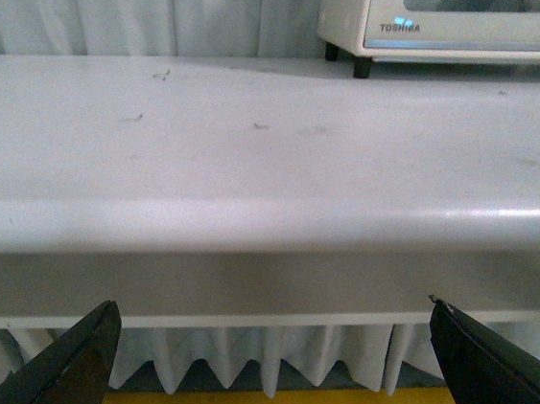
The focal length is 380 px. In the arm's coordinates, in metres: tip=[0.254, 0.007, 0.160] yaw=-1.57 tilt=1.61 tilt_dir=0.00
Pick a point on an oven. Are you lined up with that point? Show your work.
Oven: pixel (343, 17)
Where the gripper would land if lowered vertically: (259, 378)
Gap right in the picture ≈ 0.121 m
Gap up in the picture ≈ 0.423 m
Picture right, in the arm's axes = (cos(yaw), sin(yaw)) = (cos(-1.57), sin(-1.57)) = (0.001, -1.000)
Picture up, in the arm's axes = (-sin(yaw), cos(yaw)) = (1.000, 0.001)
Move = gap right × picture right + gap up × picture up = 0.121 × (0.001, -1.000) + 0.423 × (1.000, 0.001) = (0.423, -0.121) m
Target = tip + move = (0.254, 0.007) + (0.423, -0.121) = (0.677, -0.114) m
Length of the move = √(0.423² + (-0.121)²) = 0.440 m
Lined up (within 0.02 m)? 0.440 ≥ 0.02, so no
